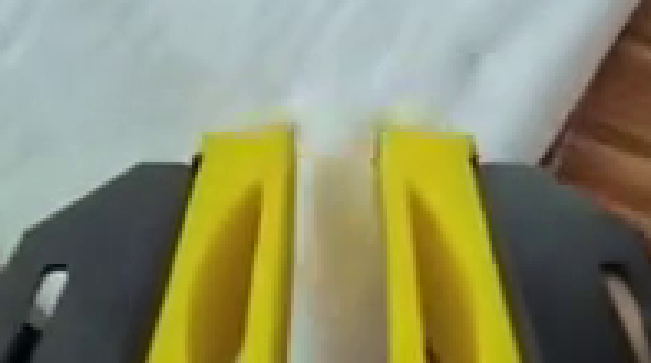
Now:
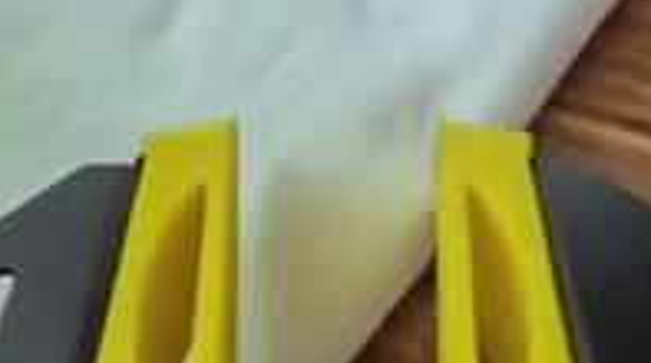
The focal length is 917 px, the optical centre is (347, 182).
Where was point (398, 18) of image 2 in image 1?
out of view
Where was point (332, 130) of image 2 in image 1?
[420, 55]
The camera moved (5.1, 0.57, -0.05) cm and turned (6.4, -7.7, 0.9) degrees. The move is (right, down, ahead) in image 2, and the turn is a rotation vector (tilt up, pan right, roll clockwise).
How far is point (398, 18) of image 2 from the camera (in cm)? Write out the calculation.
Same point in image 1: out of view, so can't triangulate
Depth by eye ~ 23.7 cm
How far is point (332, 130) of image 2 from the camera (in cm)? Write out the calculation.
Same point in image 1: (420, 55)
Lens distortion: small
Without the rotation = (420, 55) rotated by (-6.4, 7.7, -0.9) degrees = (544, 155)
Disparity in x = 544 - 332 = 212 px
Pixels from centre = 544 - 347 = 197 px
Depth = (focal length * move right - pixels from centre * move ahead) / disparity = (917 * 5.1 - 197 * (-0.05)) / 212 = (4676.7 - (-9.85)) / 212 = 4686.55 / 212 = 22.1 cm
